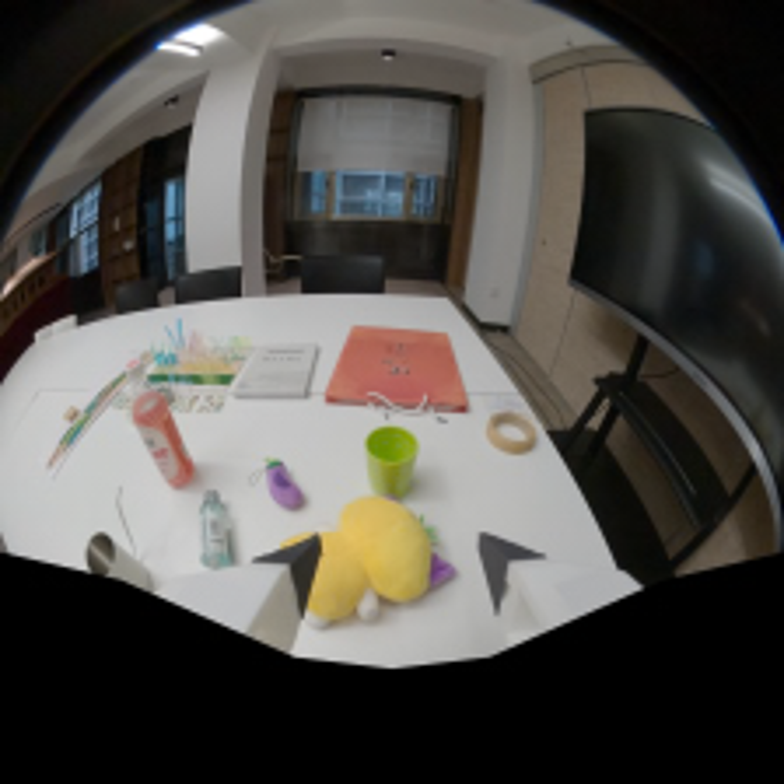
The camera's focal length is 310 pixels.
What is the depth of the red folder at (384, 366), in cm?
75.2
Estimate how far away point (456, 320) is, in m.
1.086
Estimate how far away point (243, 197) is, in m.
2.089
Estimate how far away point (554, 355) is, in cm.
213.5
